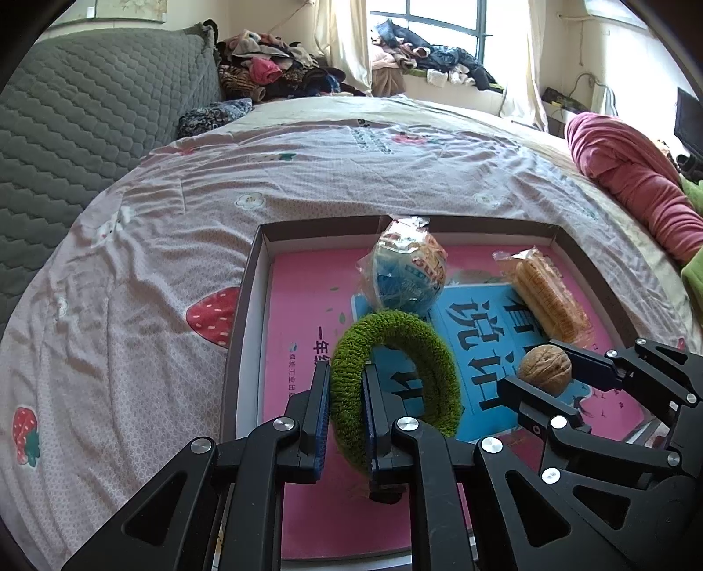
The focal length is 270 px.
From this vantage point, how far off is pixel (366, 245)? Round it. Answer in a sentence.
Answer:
The distance from the camera to pixel (366, 245) is 9 in.
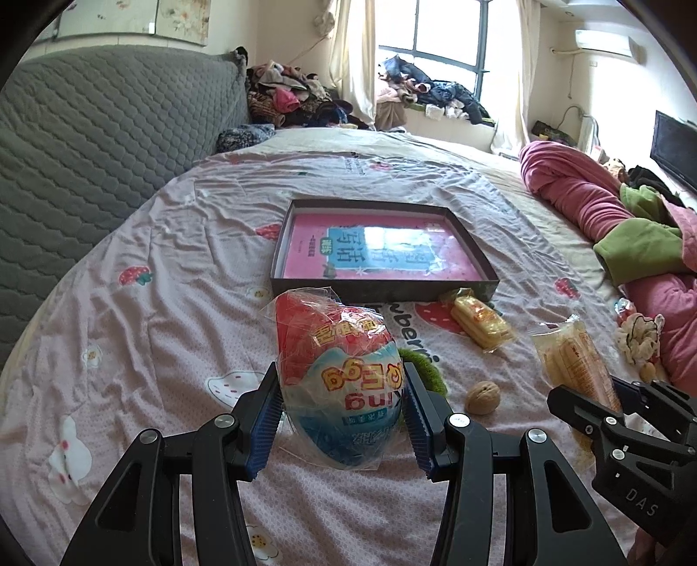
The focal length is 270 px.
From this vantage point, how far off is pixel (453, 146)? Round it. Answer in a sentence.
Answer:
The distance from the camera to pixel (453, 146) is 54 in.
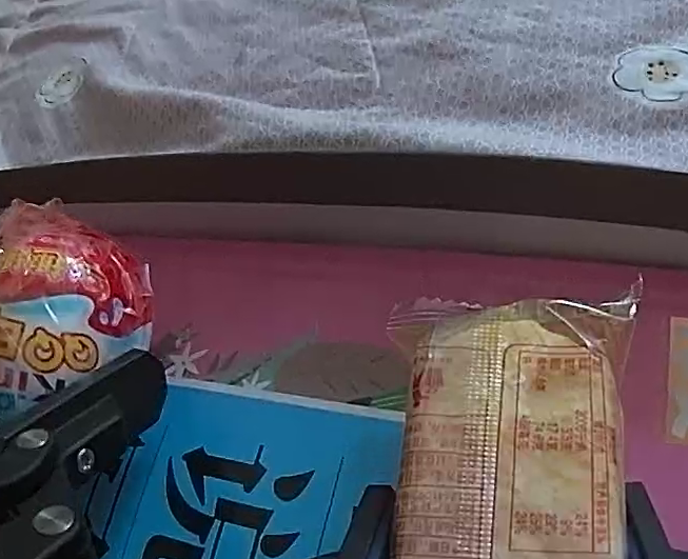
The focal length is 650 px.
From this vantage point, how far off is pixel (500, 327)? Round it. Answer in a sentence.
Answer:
The distance from the camera to pixel (500, 327) is 5 in.
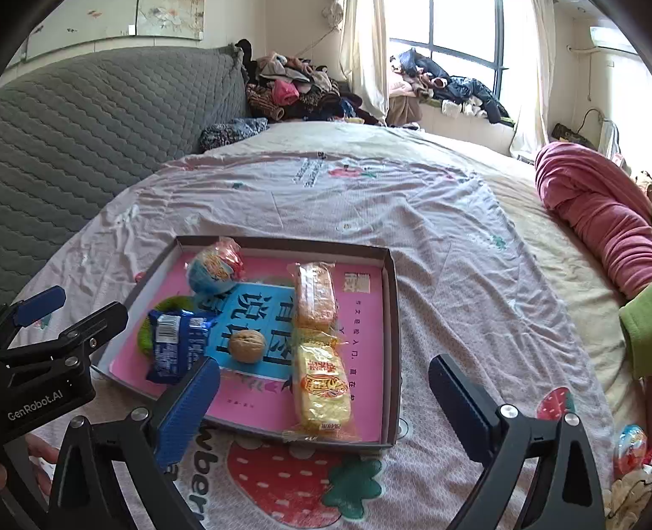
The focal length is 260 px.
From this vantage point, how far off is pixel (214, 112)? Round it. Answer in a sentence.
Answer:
The distance from the camera to pixel (214, 112) is 41 in.
